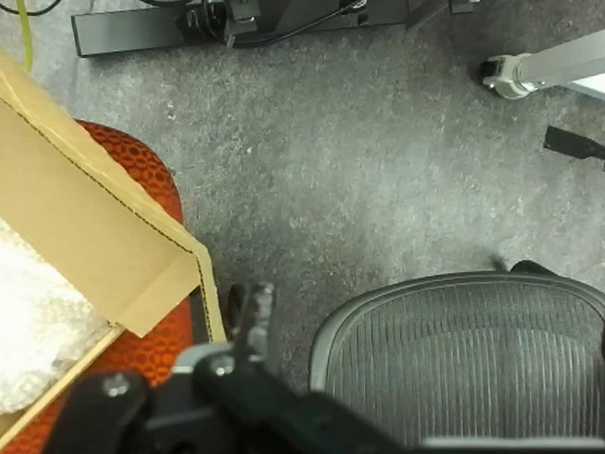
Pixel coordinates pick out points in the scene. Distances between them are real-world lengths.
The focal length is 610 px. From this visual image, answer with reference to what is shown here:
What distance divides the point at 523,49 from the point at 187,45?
27.42 inches

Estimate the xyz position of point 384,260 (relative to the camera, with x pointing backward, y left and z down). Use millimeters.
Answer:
(-1241, -169, 68)

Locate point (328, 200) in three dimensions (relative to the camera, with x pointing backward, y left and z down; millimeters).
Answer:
(-1215, -53, -53)

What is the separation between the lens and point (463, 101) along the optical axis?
4.113 feet

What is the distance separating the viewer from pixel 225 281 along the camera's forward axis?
118.3cm

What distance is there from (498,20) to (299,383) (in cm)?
85.3

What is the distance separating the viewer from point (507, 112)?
1271 mm

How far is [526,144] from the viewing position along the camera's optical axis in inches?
50.54

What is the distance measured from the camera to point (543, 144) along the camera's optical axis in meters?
1.290

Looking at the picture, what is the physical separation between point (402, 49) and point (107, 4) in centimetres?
57.1

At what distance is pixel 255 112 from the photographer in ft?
3.883

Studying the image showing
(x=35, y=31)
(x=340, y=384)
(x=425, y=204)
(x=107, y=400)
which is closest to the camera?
(x=107, y=400)

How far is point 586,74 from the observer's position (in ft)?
3.340

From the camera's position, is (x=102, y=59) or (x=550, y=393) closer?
(x=550, y=393)

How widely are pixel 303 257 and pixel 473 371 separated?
0.455 metres

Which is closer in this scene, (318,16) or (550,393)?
(550,393)

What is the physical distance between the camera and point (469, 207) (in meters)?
1.270

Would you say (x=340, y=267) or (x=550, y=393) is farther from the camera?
(x=340, y=267)

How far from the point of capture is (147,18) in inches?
42.10

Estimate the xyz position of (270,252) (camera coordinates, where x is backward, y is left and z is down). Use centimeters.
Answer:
(-119.7, 6.2, 5.0)

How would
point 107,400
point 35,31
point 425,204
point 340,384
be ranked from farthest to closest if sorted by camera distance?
point 425,204
point 35,31
point 340,384
point 107,400

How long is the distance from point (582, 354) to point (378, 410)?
309mm

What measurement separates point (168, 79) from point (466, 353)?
2.396 feet
